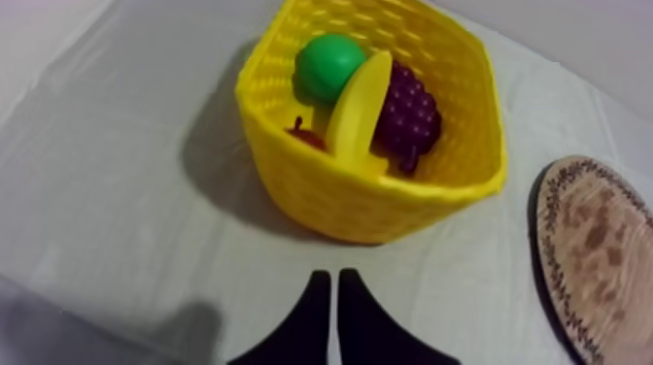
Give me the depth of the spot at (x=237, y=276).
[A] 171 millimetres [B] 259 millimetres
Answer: B
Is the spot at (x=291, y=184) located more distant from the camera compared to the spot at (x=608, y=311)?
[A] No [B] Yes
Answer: A
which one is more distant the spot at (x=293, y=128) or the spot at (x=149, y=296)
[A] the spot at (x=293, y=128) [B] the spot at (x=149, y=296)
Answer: A
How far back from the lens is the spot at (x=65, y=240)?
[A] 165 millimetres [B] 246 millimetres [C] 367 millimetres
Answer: B
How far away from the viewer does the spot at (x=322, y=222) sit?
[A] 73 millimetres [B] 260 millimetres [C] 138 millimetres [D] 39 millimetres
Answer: B
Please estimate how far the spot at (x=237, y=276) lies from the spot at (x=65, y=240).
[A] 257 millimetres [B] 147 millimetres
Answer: B
